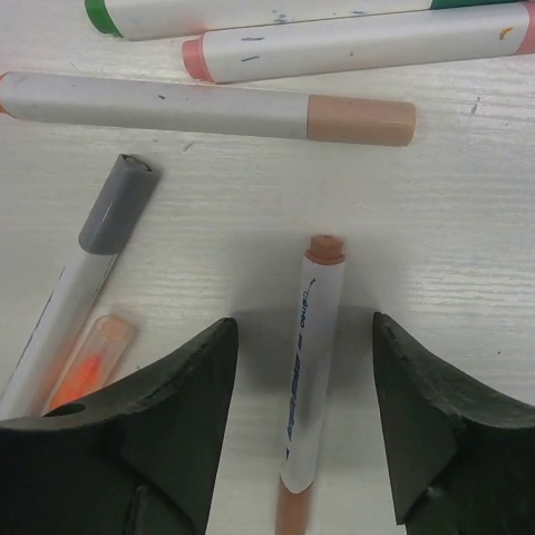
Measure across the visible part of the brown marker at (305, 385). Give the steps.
True span ≈ 1.3 cm
Edge pixels: (290, 383), (327, 388)
Apparent span = √((327 − 290)² + (388 − 383)²) = 37 px
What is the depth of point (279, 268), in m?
0.14
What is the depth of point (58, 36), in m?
0.12
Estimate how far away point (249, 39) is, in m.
0.12
